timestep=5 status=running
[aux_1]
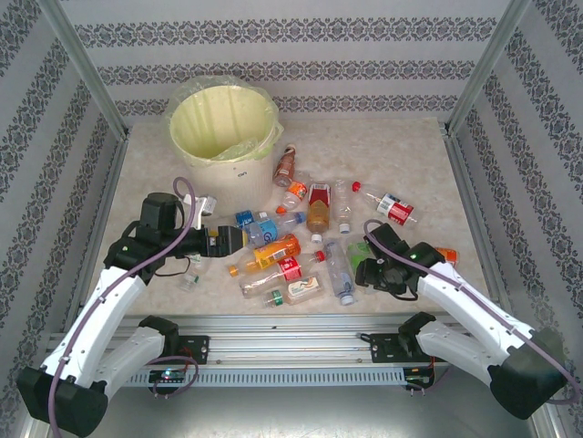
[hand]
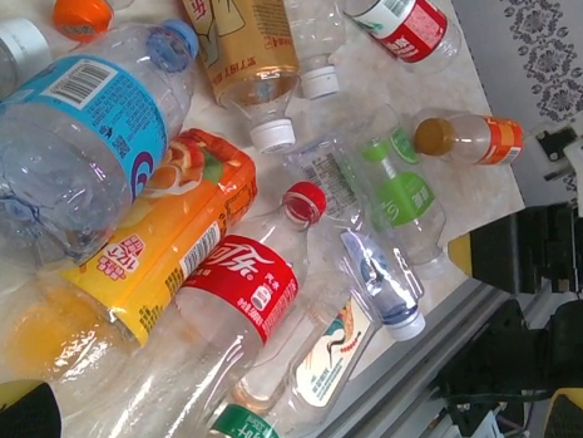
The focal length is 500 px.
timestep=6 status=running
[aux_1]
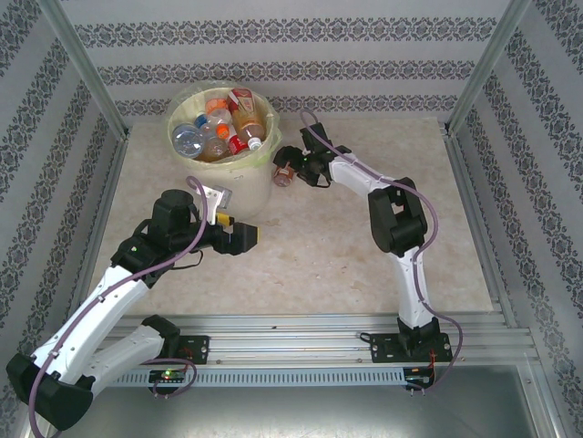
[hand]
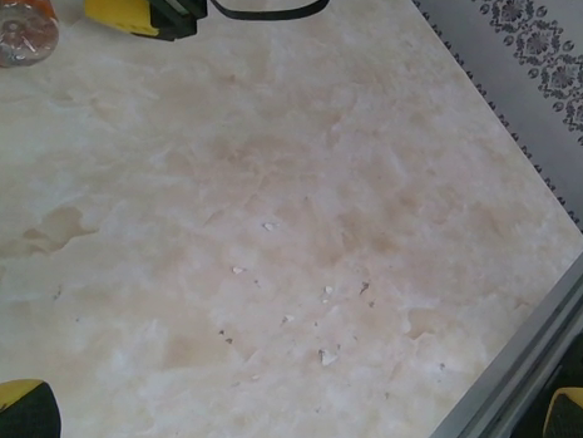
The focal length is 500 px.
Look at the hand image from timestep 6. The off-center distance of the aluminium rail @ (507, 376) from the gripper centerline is 201 mm to the right.
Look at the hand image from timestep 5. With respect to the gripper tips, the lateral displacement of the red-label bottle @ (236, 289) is 36 mm to the left.
